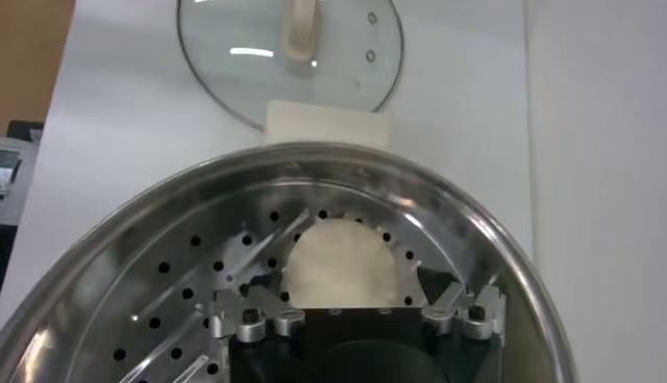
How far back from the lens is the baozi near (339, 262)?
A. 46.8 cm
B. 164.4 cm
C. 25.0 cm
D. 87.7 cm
C. 25.0 cm
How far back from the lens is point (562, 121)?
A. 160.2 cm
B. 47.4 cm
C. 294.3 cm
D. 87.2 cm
B. 47.4 cm
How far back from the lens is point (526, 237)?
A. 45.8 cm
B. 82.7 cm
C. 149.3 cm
A. 45.8 cm
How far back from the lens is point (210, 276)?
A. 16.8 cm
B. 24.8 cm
B. 24.8 cm
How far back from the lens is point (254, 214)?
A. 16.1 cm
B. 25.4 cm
B. 25.4 cm
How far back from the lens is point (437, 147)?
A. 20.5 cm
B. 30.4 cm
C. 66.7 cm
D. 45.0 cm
D. 45.0 cm
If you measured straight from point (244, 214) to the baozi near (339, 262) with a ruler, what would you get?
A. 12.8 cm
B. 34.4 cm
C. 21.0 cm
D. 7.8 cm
D. 7.8 cm
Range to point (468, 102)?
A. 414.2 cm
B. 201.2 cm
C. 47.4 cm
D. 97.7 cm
C. 47.4 cm
